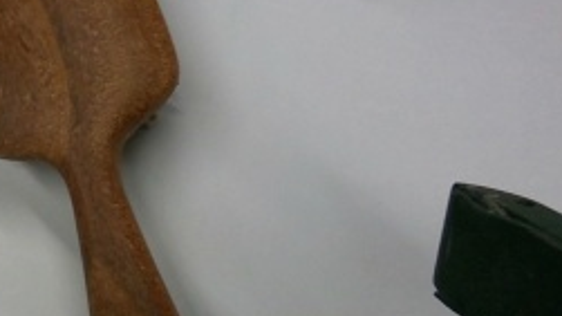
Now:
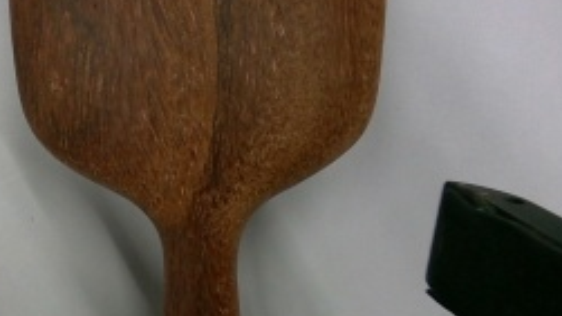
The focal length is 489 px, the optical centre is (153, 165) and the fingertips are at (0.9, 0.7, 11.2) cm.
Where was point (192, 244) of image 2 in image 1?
[77, 164]
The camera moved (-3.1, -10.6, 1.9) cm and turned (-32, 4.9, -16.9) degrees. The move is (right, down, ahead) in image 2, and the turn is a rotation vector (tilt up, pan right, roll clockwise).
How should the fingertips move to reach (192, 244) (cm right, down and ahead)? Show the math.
Match in image 1: (77, 164)
Lens distortion: small
Without the rotation = (77, 164) rotated by (32, -4.9, 16.9) degrees = (65, -178)
Parallax in y = -178 - 244 = -422 px
Pixels from centre = -178 - 165 = -343 px
Depth = (focal length * move down - pixels from centre * move ahead) / parallax = (489 * (-10.6) - (-343) * 1.9) / (-422) = (-5183.4 - (-651.7)) / (-422) = -4531.7 / (-422) = 10.7 cm
Right of the camera = (x - centre x) * depth / focal length = (192 - 153) * 10.7 / 489 = 0.9 cm
Down from the camera = (y - centre y) * depth / focal length = (244 - 165) * 10.7 / 489 = 1.7 cm
From the fingertips = (right, down, depth) - fingertips = (0.9, 1.7, 10.7) - (0.9, 0.7, 11.2) = (0.0, 1.0, -0.5) cm
Between the fingers? yes
